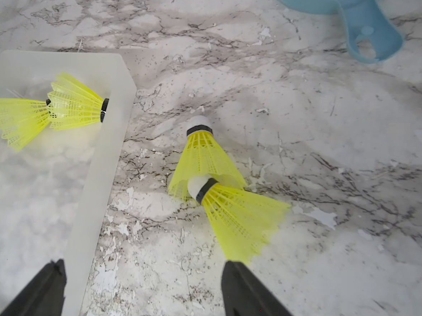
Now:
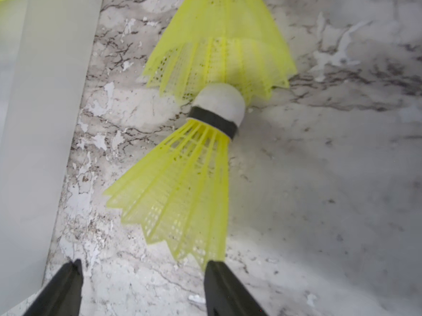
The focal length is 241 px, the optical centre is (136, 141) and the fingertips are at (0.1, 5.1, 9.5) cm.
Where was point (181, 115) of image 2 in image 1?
[181, 210]
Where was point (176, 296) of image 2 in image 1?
out of view
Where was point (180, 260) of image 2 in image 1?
[188, 314]
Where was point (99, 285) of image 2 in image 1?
out of view
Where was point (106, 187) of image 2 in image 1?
[128, 264]
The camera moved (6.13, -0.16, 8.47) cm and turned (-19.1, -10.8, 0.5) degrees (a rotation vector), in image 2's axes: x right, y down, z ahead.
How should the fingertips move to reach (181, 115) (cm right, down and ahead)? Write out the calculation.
Match in image 1: (181, 210)
Lens distortion: small
Corrected for the turn = (181, 210) rotated by (19.1, 10.8, -0.5) degrees = (228, 128)
Shift in x = 228 − 181 = 47 px
Pixels from centre = 228 − 136 = 92 px
Depth = (focal length × move right − pixels from centre × move ahead) / shift = (241 × 6.13 − 92 × 8.47) / 47 = (1477.33 − 779.24) / 47 = 698.09 / 47 = 14.9 cm
Right of the camera = (x − centre x) × depth / focal length = (181 − 136) × 14.9 / 241 = 2.8 cm
Down from the camera = (y − centre y) × depth / focal length = (115 − 141) × 14.9 / 241 = -1.6 cm
Offset = (right, down, depth) − fingertips = (2.8, -1.6, 14.9) − (0.1, 5.1, 9.5) = (2.7, -6.7, 5.4) cm
Between the fingers? no
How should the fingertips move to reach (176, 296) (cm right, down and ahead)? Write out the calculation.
Match in image 1: out of view, so can't triangulate
Depth ≈ 14.6 cm
Right of the camera ≈ 2.4 cm
Down from the camera ≈ 8.8 cm
Offset = (right, down, depth) − fingertips = (2.4, 8.8, 14.6) − (0.1, 5.1, 9.5) = (2.3, 3.7, 5.1) cm
Between the fingers? no
